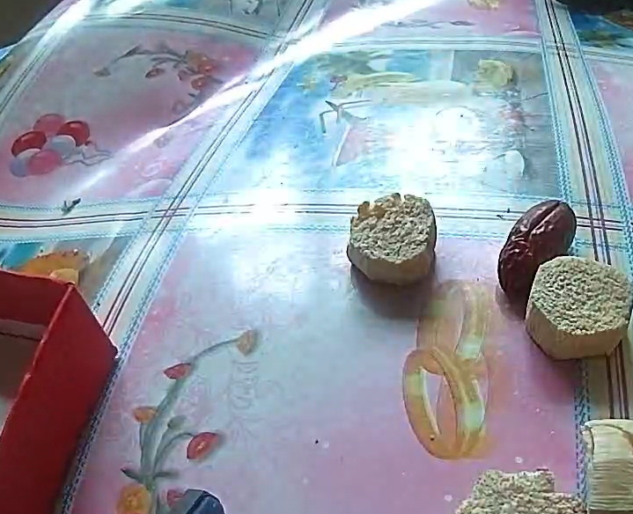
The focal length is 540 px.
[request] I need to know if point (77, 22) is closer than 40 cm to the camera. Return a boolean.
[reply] True
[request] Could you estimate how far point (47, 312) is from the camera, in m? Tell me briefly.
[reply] The z-distance from the camera to point (47, 312) is 0.148 m.
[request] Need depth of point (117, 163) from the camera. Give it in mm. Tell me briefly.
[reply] Point (117, 163) has a depth from the camera of 241 mm.
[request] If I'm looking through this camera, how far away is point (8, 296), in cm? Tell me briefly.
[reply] In camera coordinates, point (8, 296) has a depth of 15.1 cm.
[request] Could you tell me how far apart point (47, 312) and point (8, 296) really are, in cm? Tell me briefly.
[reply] Going straight from point (47, 312) to point (8, 296) covers 1.8 cm.
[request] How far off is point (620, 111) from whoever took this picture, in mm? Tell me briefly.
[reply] Along the camera's viewing axis, point (620, 111) is 203 mm out.
